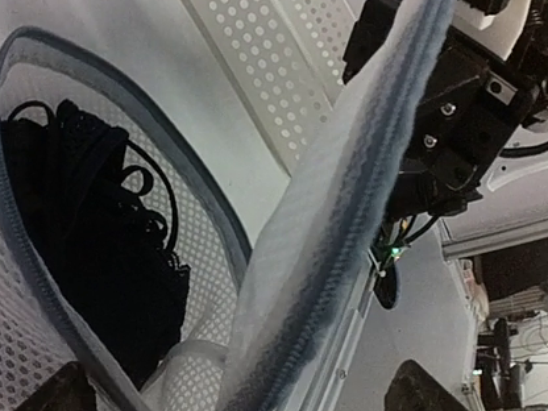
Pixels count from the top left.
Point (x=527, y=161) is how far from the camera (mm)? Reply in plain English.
Seen from the camera, point (x=527, y=161) lies at a depth of 482 mm.
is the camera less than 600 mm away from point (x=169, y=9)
yes
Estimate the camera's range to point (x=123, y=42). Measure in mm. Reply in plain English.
In this image, the depth of point (x=123, y=42) is roughly 332 mm.
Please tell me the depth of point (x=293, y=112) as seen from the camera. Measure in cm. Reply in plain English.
The z-distance from the camera to point (x=293, y=112) is 44.0 cm.
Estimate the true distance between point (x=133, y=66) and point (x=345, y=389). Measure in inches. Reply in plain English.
Point (x=133, y=66) and point (x=345, y=389) are 15.3 in apart.
